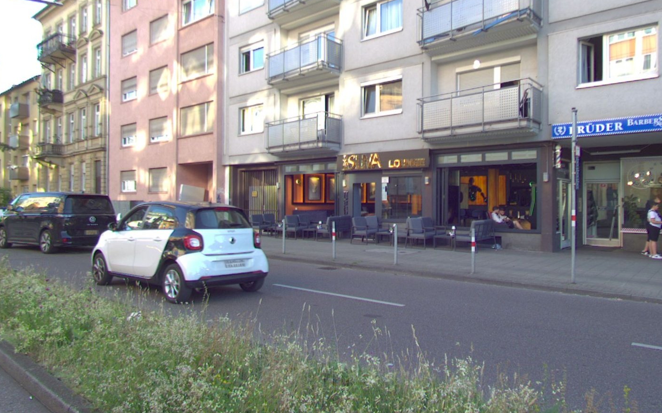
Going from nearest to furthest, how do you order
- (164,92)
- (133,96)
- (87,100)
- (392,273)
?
(392,273), (164,92), (133,96), (87,100)

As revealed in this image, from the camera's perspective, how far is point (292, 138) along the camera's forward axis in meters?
18.5

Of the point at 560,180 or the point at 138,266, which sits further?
the point at 560,180

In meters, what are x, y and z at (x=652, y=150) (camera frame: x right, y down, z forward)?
(9.42, -1.58, 13.44)

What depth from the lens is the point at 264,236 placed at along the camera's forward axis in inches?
282

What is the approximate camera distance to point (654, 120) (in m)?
11.1

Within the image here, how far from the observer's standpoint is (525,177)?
18.3 meters

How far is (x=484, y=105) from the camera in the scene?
1477 centimetres

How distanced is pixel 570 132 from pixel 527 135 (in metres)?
1.22

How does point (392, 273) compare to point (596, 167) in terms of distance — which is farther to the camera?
point (596, 167)

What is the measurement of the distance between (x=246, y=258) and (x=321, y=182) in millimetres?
15557

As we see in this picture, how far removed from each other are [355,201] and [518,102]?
7.50 meters

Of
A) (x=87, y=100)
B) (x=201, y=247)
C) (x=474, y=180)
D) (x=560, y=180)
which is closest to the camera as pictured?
(x=201, y=247)

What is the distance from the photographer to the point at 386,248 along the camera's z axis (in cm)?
1497

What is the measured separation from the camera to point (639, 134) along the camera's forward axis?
11.7 metres

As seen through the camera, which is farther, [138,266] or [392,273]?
[392,273]

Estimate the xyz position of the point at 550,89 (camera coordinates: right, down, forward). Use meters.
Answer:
(6.08, -3.16, 12.77)

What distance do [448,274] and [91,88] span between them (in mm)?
31528

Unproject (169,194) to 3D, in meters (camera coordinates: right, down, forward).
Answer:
(-9.11, -0.64, 26.90)

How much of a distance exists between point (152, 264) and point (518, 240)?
10.4 m

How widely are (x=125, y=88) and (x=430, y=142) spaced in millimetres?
23186

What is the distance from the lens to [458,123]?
13752 millimetres

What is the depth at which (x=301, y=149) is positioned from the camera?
59.8 feet
